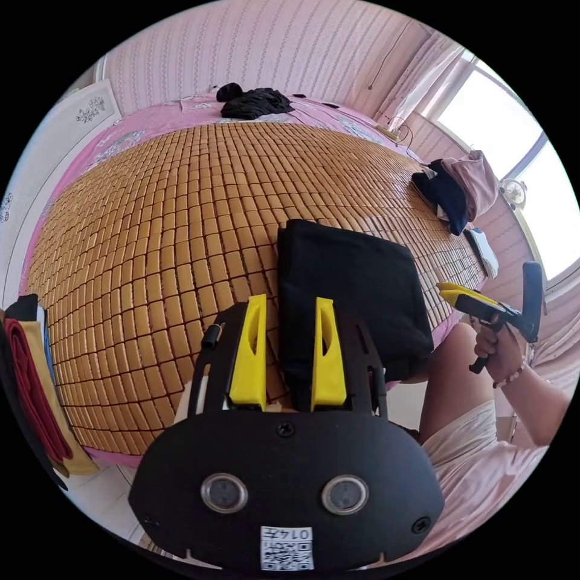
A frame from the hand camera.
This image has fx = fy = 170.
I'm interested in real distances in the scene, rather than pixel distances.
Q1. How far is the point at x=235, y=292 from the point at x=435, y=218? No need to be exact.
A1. 69 cm.

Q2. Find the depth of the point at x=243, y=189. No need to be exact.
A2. 27 cm.

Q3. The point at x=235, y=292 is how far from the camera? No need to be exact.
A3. 21 cm.

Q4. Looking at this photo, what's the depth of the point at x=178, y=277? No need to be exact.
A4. 20 cm.

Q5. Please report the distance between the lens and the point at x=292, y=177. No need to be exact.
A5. 32 cm.

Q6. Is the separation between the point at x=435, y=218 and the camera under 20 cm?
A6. No.

